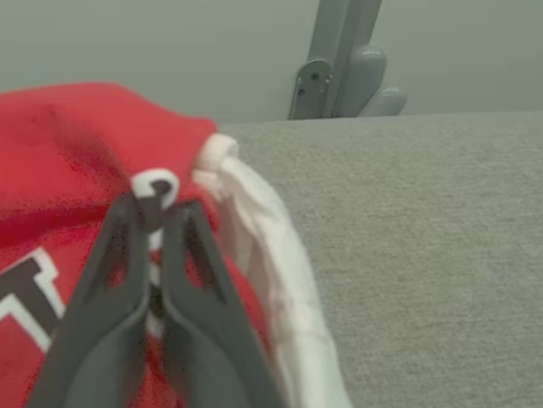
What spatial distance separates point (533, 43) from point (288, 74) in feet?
0.878

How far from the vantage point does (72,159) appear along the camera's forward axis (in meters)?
0.139

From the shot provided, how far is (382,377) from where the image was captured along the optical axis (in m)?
0.202

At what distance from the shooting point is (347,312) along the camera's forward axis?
0.217 m

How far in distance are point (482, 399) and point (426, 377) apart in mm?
16

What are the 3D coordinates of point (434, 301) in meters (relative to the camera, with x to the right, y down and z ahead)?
(0.054, 0.033, 0.227)

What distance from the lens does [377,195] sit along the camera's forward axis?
0.266 meters

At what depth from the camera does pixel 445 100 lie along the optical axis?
27.20 inches

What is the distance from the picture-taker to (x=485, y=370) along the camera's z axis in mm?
211

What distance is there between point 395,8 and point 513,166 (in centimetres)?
34.2

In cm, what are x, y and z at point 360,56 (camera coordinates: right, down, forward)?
(8.1, -13.9, 60.3)

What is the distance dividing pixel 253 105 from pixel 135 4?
15.7 cm

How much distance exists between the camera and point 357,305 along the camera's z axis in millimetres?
220

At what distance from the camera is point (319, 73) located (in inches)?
23.26

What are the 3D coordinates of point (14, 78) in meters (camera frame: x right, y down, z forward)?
(-0.215, -0.106, 0.487)

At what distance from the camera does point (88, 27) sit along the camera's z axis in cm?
48.4
